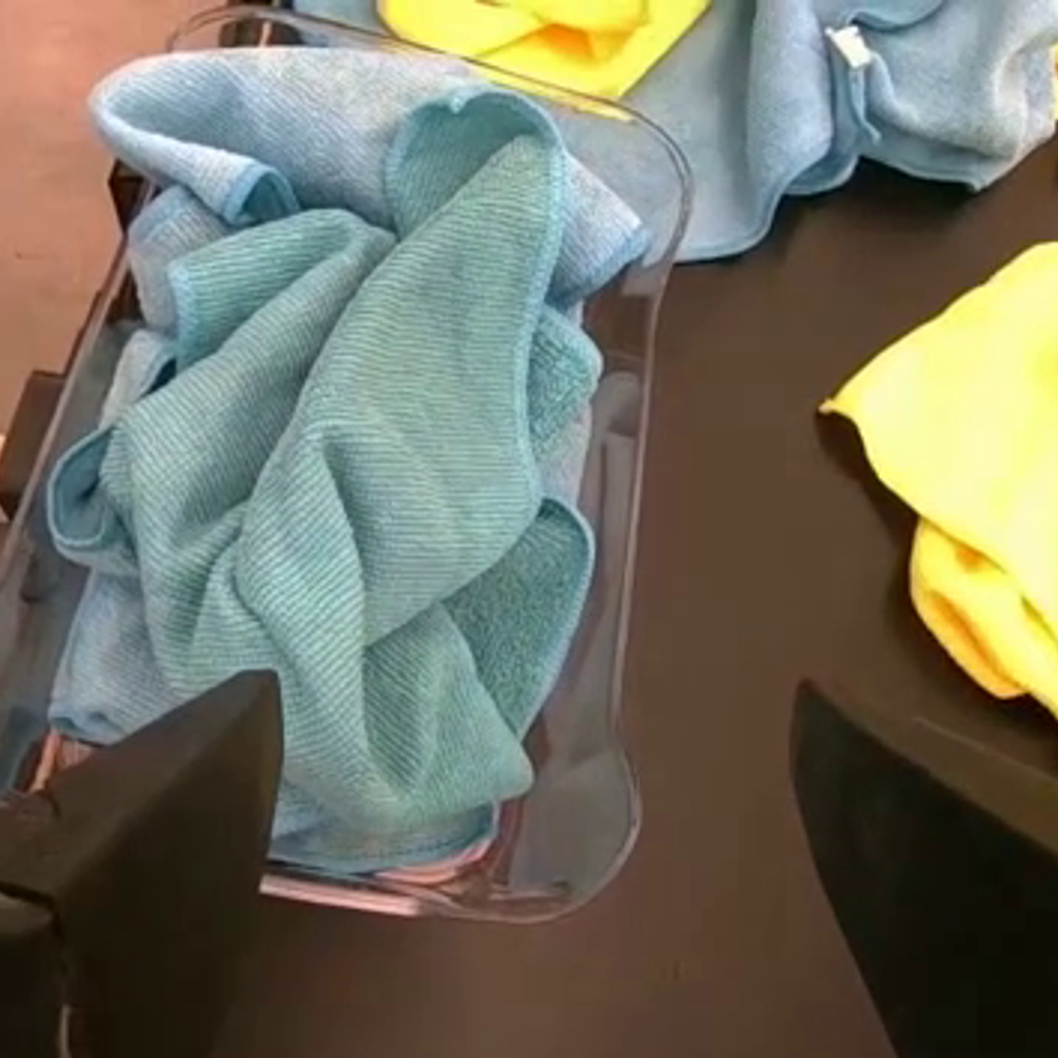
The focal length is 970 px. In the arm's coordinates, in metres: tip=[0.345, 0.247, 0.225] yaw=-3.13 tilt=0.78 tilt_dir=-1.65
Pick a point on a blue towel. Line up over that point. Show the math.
Blue towel: at (321, 524)
Spot straight below the gripper: (422, 882)
Offset right in the picture ≈ -0.033 m
Offset up in the picture ≈ 0.064 m
Picture right, in the arm's axes = (cos(yaw), sin(yaw)) = (cos(-3.13), sin(-3.13)) = (-1.000, -0.012)
Picture up, in the arm's axes = (-sin(yaw), cos(yaw)) = (0.012, -1.000)
Move = offset right × picture right + offset up × picture up = -0.033 × (-1.000, -0.012) + 0.064 × (0.012, -1.000) = (0.034, -0.064) m
Target = tip + move = (0.345, 0.247) + (0.034, -0.064) = (0.379, 0.183) m
Length of the move = √(0.034² + (-0.064)²) = 0.072 m
Lined up before the move (within 0.02 m)? 0.072 ≥ 0.02, so no
